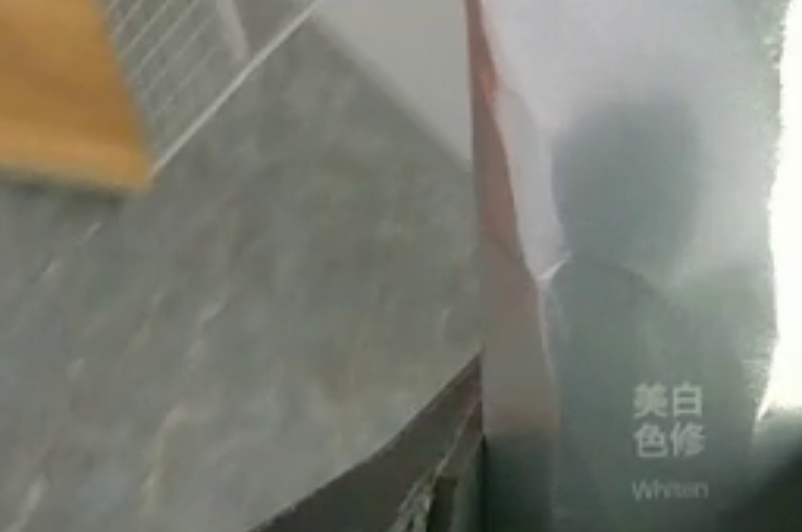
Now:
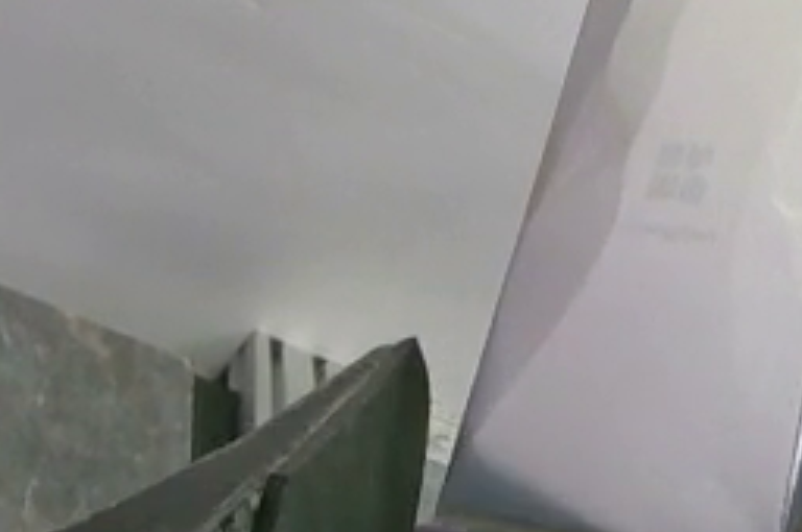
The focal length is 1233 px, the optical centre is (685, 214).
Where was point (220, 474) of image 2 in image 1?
on the gripper
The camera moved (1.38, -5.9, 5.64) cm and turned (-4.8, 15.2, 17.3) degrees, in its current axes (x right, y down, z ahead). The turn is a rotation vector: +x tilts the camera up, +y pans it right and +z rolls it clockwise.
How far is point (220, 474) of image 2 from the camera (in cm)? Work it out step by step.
Match in image 1: it moves with the camera, so can't triangulate
Estimated depth ≈ 10.0 cm
